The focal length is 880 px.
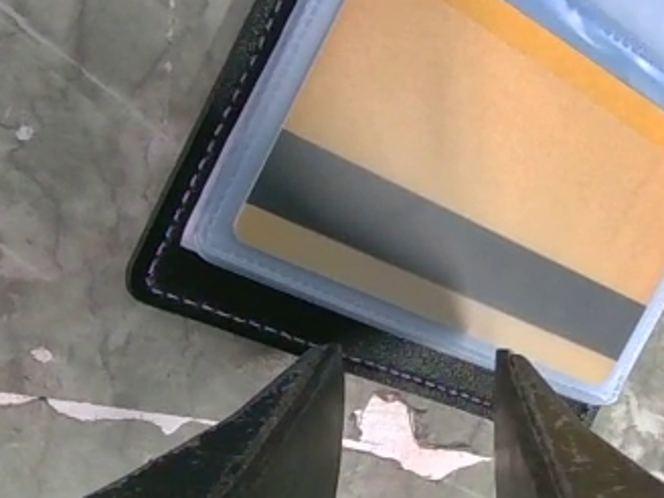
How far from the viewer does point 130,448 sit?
0.524 ft

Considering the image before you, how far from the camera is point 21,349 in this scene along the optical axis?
0.487 ft

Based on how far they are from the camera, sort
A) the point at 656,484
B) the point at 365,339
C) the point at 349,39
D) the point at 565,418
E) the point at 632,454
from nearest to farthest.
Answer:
1. the point at 656,484
2. the point at 565,418
3. the point at 349,39
4. the point at 365,339
5. the point at 632,454

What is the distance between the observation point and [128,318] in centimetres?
15.2

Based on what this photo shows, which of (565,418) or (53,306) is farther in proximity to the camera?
(53,306)

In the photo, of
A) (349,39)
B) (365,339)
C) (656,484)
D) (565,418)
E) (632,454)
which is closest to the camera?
(656,484)

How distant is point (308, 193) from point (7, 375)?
5.7 cm

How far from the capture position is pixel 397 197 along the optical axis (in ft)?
0.484

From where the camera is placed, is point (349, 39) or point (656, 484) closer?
point (656, 484)

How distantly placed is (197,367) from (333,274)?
0.102 ft

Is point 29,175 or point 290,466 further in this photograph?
point 29,175

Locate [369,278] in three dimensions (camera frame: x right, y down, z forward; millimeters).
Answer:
(7, 5, 150)

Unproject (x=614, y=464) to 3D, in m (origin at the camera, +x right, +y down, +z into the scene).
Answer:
(0.031, 0.023, 0.091)

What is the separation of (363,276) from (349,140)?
0.024m

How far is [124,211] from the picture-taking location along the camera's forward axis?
0.147 m

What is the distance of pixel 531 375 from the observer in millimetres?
125

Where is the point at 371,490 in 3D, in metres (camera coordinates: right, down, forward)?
(0.009, 0.050, 0.179)

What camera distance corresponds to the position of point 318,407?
12.1cm

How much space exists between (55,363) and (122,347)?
0.035ft

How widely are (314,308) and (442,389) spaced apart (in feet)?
0.116

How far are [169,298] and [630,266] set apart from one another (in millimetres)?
88

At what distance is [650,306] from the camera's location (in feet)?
0.566

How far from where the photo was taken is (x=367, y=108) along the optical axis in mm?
141
